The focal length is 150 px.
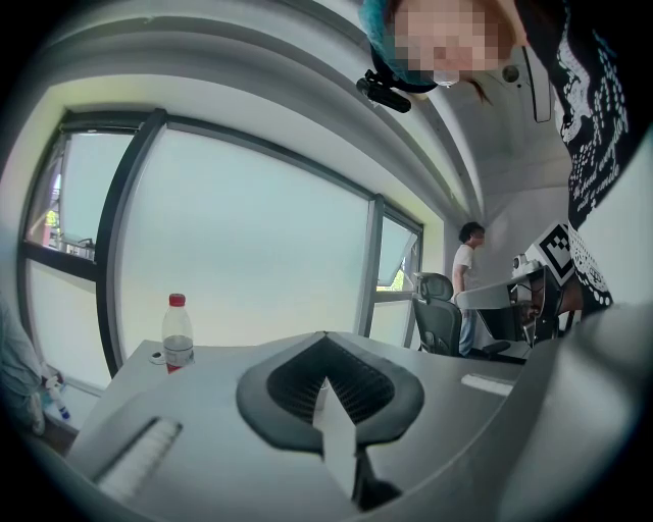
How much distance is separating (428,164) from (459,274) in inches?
40.00

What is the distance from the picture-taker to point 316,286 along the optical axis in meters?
1.047

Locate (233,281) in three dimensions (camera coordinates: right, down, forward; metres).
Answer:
(-0.510, 0.131, 0.747)

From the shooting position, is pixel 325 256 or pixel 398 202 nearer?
pixel 325 256

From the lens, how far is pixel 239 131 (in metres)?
0.659

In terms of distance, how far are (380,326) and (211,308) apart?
4.642 ft

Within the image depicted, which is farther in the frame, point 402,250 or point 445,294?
point 402,250

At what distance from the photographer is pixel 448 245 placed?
168.2cm

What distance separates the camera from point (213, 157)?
657 millimetres

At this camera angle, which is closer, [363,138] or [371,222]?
[363,138]

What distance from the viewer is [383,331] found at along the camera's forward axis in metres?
1.454

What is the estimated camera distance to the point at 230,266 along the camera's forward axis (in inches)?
29.11

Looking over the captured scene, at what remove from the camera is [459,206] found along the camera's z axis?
151.0cm

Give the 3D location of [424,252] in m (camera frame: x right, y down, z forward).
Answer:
(1.212, -0.067, 1.741)

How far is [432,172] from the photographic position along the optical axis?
1.127 metres

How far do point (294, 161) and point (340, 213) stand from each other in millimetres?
503

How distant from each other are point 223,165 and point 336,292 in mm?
1109
